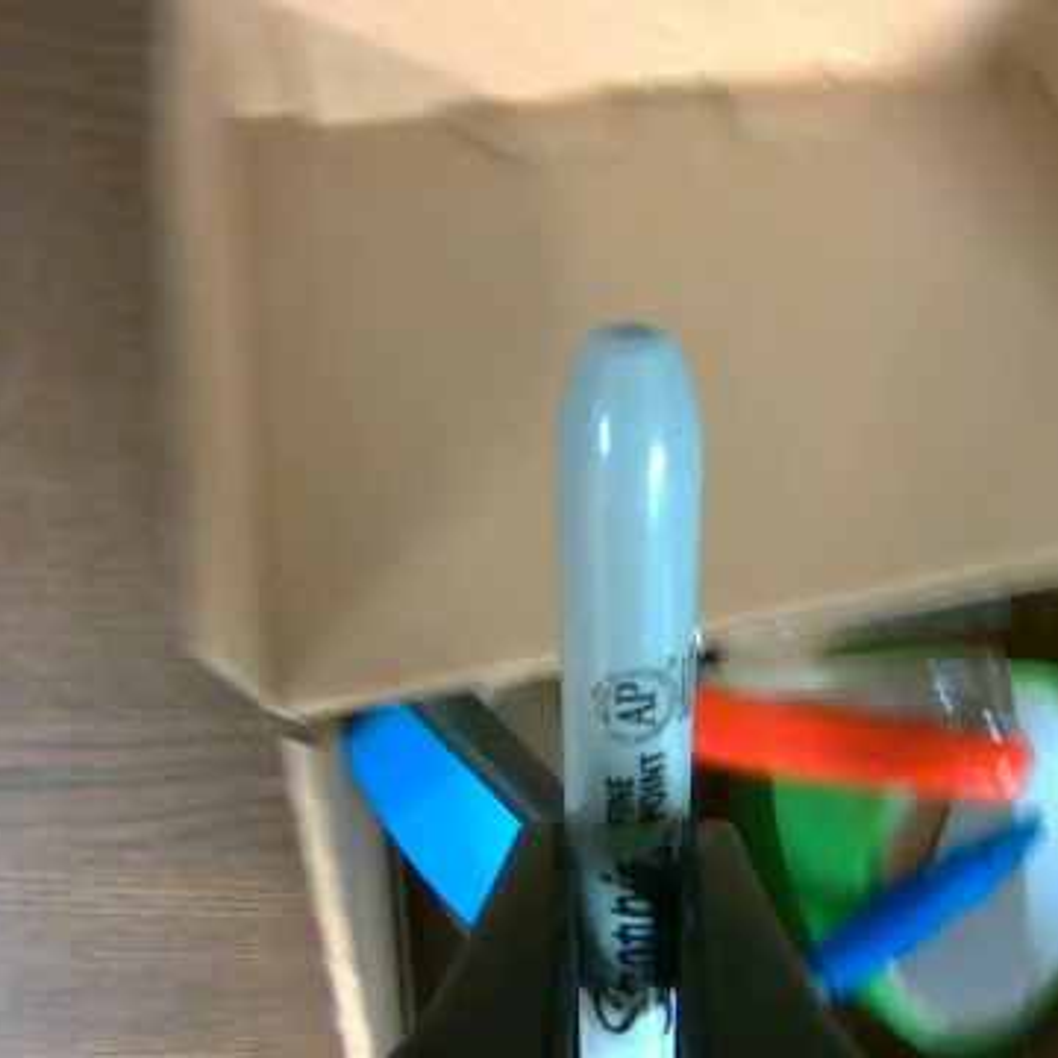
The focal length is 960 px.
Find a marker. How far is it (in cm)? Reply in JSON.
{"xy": [630, 409], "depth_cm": 6.8}
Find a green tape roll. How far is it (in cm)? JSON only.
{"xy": [965, 994], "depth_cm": 22.6}
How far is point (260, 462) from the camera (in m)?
0.169
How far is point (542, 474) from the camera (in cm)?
17.6
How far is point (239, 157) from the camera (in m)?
0.197
